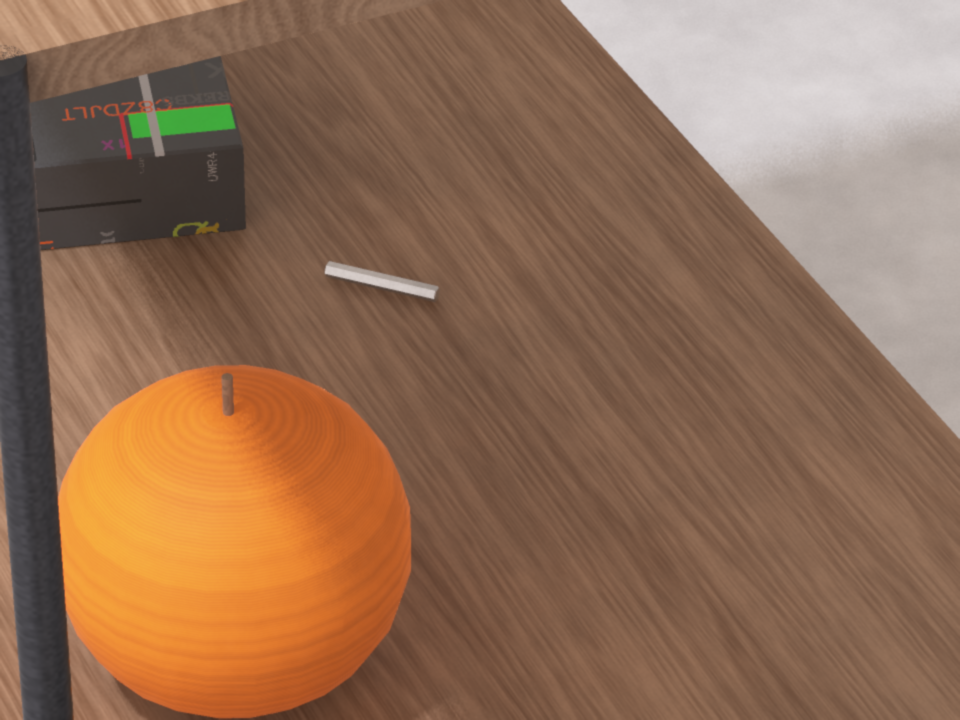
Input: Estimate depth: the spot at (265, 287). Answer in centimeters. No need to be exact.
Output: 100 cm.
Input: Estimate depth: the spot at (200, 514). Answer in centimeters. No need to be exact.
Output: 82 cm.
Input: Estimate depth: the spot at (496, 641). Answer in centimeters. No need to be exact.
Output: 89 cm.
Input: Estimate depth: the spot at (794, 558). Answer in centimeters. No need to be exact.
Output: 92 cm.
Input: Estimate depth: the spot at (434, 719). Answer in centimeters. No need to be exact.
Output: 87 cm.
